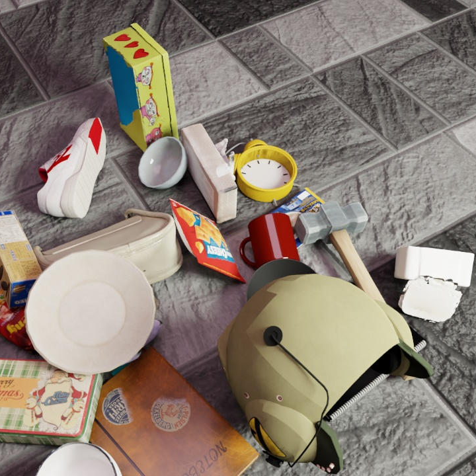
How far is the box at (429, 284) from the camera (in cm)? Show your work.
Edge pixels: (394, 276), (471, 276)
Actual size ≈ 12.5 cm
Size in the image = 471 - 394 = 77 px
Focal length ≈ 610 px
Depth = focal length × actual size / size in the image = 610 × 12.5 / 77 = 99.0 cm
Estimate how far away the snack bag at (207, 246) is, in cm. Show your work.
Edge pixels: (170, 199), (244, 283)
Actual size ≈ 18.9 cm
Size in the image = √((244 - 170)² + (283 - 199)²) = 112 px
Depth = focal length × actual size / size in the image = 610 × 18.9 / 112 = 102.9 cm
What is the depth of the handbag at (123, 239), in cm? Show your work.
Edge pixels: (35, 245), (181, 265)
Actual size ≈ 24.8 cm
Size in the image = √((181 - 35)² + (265 - 245)²) = 147 px
Depth = focal length × actual size / size in the image = 610 × 24.8 / 147 = 102.9 cm
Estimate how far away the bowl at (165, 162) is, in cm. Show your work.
Edge pixels: (163, 137), (163, 189)
Actual size ≈ 10.0 cm
Size in the image = 189 - 137 = 52 px
Depth = focal length × actual size / size in the image = 610 × 10.0 / 52 = 117.3 cm
